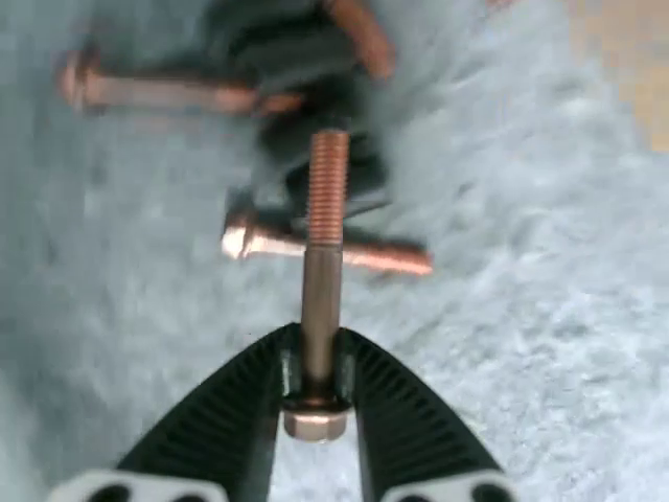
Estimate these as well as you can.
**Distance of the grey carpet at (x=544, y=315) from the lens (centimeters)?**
18.7 centimeters

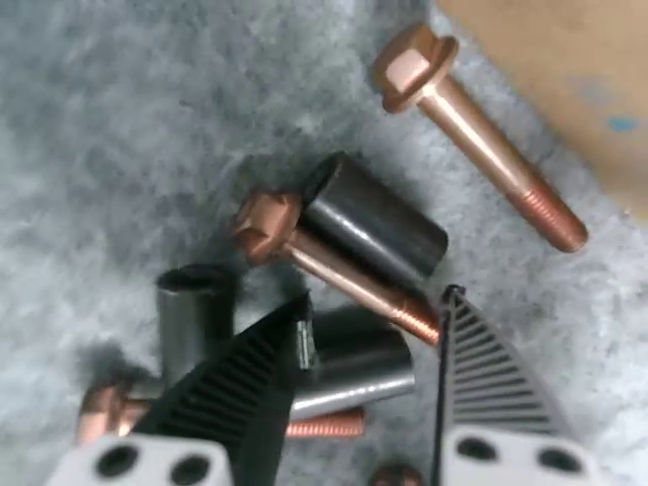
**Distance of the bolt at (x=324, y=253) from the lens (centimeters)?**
10.8 centimeters

